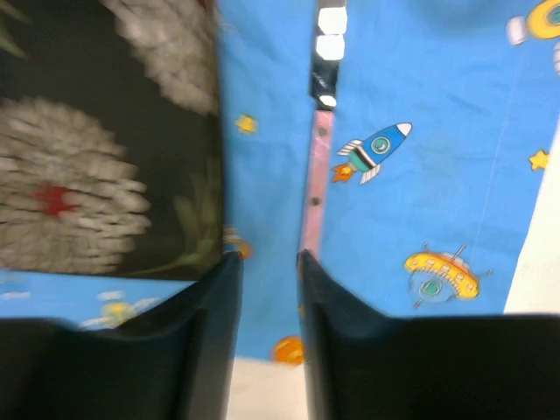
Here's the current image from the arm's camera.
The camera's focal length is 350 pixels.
To be in line with the knife handle at (316, 175), the fingertips should slide 3 cm to the right.
Along the camera's viewing axis, the knife handle at (316, 175) is 23 cm out.
